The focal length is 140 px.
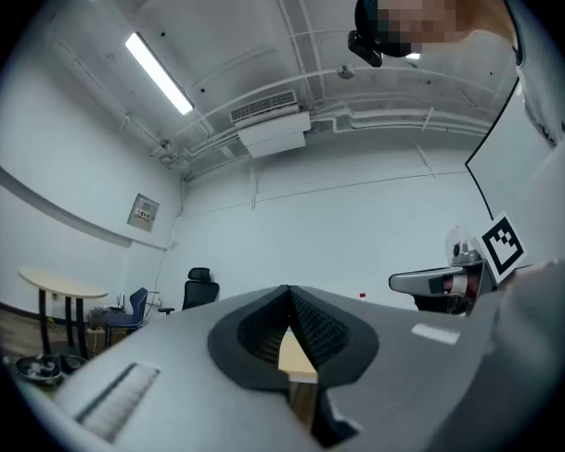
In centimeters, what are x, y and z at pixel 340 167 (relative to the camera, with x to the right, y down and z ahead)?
(78.0, -78.4, 168.8)

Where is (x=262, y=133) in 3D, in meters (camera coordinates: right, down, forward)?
(-0.271, -1.198, 1.598)

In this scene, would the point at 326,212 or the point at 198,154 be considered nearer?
the point at 326,212

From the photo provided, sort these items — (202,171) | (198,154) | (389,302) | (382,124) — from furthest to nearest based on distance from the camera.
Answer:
(202,171), (198,154), (382,124), (389,302)

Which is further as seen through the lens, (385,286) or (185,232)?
(185,232)

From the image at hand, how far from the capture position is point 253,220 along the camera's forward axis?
1.84 m

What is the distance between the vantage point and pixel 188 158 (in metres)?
2.14

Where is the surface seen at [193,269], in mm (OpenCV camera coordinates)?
(-1204, 594, 1686)

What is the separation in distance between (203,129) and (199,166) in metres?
0.93

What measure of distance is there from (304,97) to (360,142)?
3.373 ft

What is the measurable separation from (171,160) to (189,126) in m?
0.98

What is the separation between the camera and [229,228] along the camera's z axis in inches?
75.90

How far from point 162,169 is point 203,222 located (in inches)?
54.76

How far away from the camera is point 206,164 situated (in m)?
2.44

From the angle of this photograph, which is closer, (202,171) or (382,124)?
(382,124)

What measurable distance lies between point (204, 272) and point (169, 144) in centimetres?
197.3

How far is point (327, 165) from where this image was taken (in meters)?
1.76

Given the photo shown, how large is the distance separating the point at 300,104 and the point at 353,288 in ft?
7.49

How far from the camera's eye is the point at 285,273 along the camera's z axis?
4.883 ft

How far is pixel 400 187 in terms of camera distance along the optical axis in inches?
53.21

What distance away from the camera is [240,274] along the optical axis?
1.65m

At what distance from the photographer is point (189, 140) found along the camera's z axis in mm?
1933

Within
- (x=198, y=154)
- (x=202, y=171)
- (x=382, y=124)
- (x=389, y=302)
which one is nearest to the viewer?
(x=389, y=302)
